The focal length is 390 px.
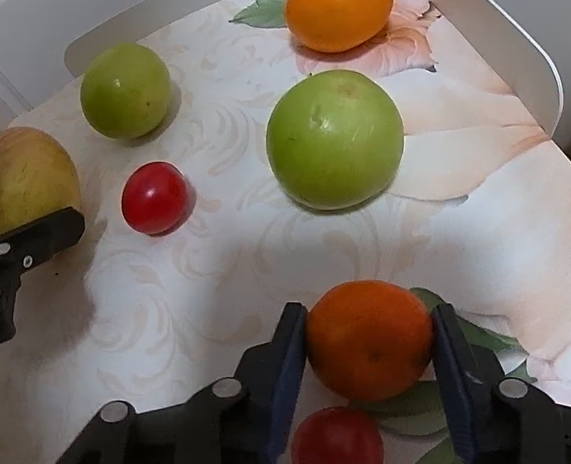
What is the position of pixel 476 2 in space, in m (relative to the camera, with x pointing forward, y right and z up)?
(0.142, 0.086, 0.111)

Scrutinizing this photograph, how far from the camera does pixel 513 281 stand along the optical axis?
0.12 metres

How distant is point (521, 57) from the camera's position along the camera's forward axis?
0.13 m

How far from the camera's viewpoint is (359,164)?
122 mm

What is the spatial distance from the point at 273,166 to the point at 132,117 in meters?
0.09

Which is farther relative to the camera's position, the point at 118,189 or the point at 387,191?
the point at 118,189

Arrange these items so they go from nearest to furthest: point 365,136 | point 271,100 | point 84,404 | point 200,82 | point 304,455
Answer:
point 304,455, point 365,136, point 84,404, point 271,100, point 200,82

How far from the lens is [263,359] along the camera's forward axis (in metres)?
0.09

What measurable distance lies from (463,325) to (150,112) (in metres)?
0.18

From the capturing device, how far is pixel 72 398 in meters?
0.15

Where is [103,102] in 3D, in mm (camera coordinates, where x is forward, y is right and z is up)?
(176, -98, 64)

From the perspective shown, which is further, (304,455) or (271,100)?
(271,100)

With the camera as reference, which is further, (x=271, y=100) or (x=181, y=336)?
(x=271, y=100)

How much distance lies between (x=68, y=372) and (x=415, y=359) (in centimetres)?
16.0

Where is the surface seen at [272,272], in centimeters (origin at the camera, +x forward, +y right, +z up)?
(14.9, -0.5, -1.6)

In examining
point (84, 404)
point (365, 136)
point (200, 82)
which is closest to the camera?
point (365, 136)

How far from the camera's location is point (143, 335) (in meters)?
0.15

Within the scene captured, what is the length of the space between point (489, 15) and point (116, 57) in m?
0.19

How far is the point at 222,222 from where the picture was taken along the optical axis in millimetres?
167

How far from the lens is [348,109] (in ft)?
0.39

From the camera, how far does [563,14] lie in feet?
1.22

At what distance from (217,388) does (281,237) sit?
82mm
